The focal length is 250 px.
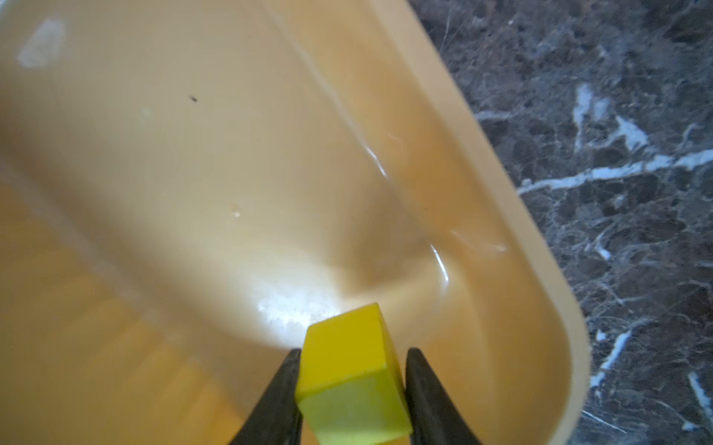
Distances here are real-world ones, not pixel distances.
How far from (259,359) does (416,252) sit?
0.332 ft

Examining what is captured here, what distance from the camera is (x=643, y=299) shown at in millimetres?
138

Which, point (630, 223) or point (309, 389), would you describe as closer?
point (309, 389)

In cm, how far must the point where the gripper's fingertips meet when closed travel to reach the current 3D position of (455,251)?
6.3

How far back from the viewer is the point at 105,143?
0.11m

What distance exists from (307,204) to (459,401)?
100 millimetres

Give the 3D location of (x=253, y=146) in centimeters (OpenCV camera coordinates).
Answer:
(-4.5, -3.0, 11.0)

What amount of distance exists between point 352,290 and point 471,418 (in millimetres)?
67

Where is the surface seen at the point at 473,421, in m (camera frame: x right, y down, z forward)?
(0.044, 0.070, 0.093)

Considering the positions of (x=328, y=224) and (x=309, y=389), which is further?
(x=328, y=224)

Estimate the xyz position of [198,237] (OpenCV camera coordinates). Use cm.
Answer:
(-7.6, 0.8, 12.1)

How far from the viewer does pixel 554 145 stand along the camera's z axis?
11.8 centimetres

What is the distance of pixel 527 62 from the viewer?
109 mm

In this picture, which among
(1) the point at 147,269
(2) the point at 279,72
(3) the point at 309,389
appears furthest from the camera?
(1) the point at 147,269

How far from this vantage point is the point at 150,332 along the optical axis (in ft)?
0.40

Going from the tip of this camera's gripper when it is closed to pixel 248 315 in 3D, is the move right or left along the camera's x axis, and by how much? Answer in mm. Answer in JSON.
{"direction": "left", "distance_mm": 56}

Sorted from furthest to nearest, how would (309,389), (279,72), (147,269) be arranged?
(147,269) > (279,72) > (309,389)

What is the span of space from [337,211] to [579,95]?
120 millimetres

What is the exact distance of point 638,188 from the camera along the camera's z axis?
12.3 centimetres

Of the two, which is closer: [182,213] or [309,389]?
[309,389]

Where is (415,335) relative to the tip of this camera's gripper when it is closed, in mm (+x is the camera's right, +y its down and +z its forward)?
(31, 6, 36)

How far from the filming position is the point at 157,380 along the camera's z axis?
0.376 ft

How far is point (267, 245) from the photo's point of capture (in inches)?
4.79

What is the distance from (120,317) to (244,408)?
0.08 m

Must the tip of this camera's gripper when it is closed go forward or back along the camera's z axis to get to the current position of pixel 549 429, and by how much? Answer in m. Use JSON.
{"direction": "back", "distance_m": 0.021}

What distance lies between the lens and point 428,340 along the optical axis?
128 millimetres

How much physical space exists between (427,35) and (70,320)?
185 millimetres
